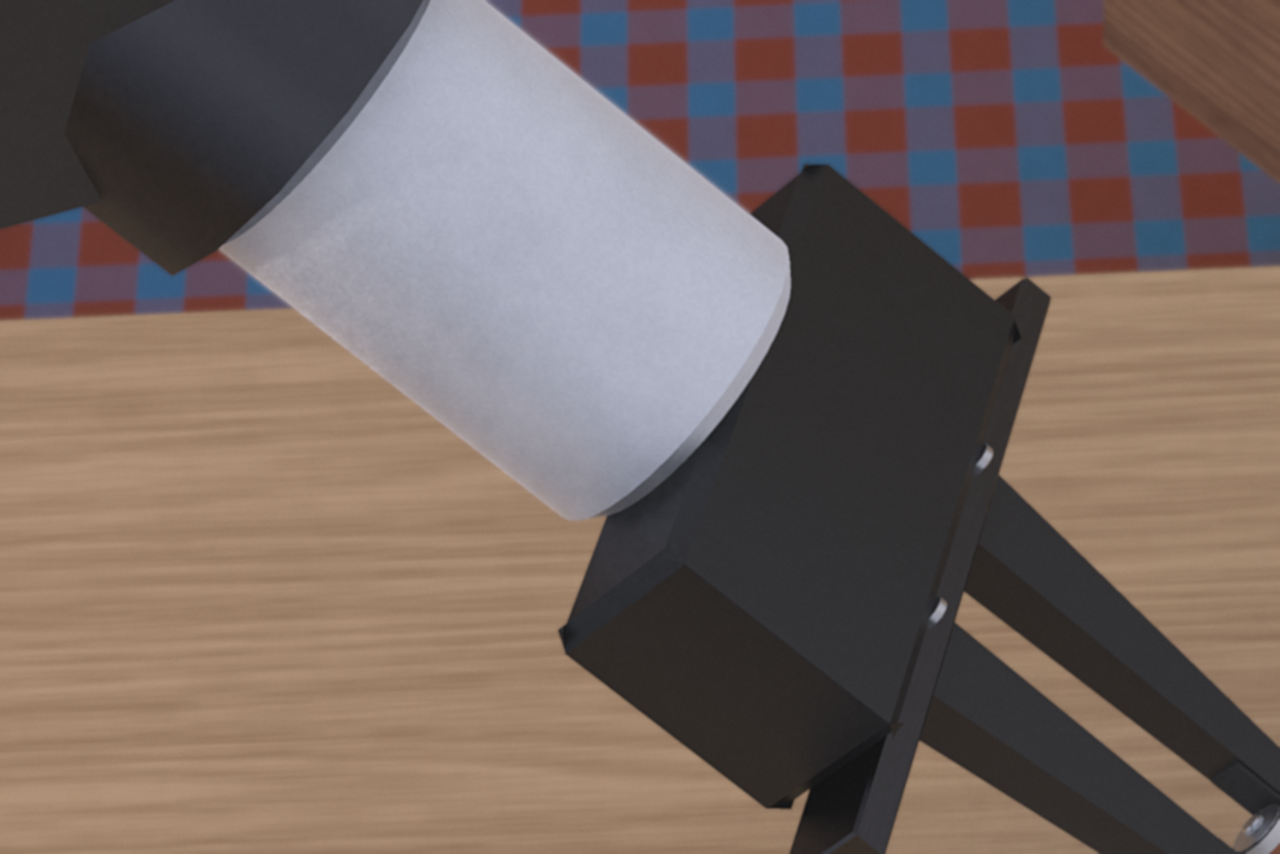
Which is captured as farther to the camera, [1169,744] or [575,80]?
[1169,744]

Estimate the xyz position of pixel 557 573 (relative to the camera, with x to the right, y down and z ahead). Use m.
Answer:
(-0.016, 0.028, 1.035)

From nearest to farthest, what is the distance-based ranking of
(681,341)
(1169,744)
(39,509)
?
1. (681,341)
2. (1169,744)
3. (39,509)

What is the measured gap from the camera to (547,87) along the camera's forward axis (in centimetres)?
76.2

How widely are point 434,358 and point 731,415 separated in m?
0.044

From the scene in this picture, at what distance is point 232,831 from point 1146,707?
0.236 meters

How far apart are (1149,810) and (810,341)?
0.086 metres

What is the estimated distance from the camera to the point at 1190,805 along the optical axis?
98.9 cm

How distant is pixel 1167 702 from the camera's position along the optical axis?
2.686 feet

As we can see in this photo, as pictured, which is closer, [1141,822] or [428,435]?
[1141,822]

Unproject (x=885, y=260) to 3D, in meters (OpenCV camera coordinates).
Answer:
(0.037, -0.025, 0.811)

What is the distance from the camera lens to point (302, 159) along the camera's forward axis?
2.425 feet

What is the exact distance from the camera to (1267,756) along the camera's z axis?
828mm

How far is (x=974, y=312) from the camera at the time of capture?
819 mm

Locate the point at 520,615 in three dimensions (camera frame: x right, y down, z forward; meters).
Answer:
(-0.023, 0.036, 1.028)

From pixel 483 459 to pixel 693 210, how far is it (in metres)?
0.291

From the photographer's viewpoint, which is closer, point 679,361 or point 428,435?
point 679,361

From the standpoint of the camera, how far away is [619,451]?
76.6cm

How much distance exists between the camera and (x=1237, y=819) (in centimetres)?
98.6

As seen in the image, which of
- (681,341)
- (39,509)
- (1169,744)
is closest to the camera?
(681,341)

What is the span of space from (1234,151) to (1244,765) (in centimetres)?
132.2

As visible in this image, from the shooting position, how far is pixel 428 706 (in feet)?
3.330
